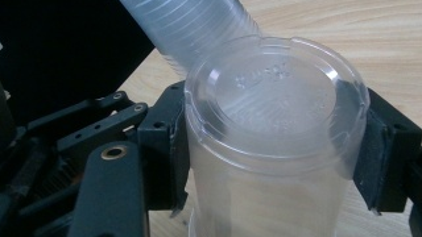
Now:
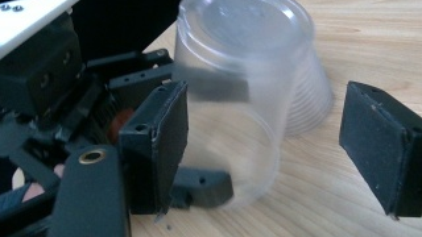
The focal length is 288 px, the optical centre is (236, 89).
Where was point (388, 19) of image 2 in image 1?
[365, 39]
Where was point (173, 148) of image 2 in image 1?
on the gripper
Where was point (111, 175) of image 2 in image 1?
on the gripper
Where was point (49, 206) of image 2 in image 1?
on the gripper
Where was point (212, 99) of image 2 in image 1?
moved
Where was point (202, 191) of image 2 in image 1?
moved
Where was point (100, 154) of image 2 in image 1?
on the gripper
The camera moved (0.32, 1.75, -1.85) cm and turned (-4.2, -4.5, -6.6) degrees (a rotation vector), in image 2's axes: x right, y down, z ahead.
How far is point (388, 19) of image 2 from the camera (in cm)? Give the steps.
In image 1: (365, 39)
Lens distortion: small
With the camera's turn undone = (365, 39) rotated by (4.2, 4.5, 6.6) degrees = (402, 32)
Disparity in x = 402 − 388 = 14 px
Pixels from centre = 402 − 236 = 166 px
Depth = (focal length × move right − pixels from centre × move ahead) ÷ disparity = (288 × 0.32 − 166 × (-1.85)) ÷ 14 = (92.16 − (-307.1)) ÷ 14 = 399.26 ÷ 14 = 28.5 cm
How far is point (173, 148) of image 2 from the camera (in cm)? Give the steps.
In image 1: it moves with the camera, so can't triangulate
Depth by eye ≈ 8.3 cm
